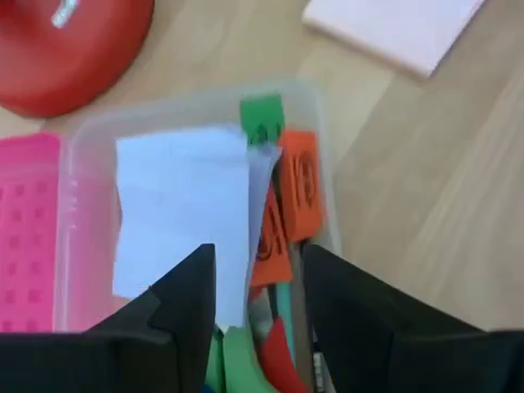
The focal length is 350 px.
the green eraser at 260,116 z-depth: 164 mm
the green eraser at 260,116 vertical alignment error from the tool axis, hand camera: up by 36 mm
